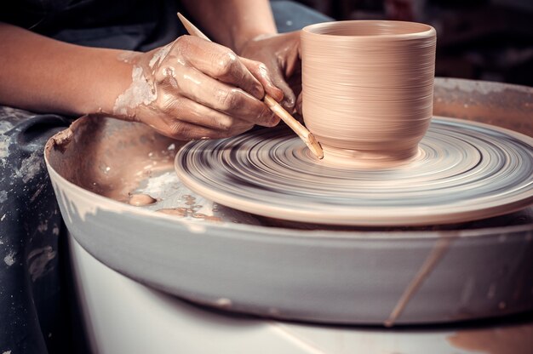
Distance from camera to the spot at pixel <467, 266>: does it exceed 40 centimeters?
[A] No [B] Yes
B
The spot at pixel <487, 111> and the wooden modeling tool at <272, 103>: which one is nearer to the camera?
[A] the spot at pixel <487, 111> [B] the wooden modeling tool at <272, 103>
B
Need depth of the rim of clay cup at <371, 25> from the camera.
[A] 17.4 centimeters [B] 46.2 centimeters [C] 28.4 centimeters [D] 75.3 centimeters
D
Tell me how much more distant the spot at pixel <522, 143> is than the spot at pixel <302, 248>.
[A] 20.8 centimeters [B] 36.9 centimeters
A
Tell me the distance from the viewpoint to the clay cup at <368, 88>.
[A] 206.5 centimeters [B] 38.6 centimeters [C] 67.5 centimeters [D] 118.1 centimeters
C
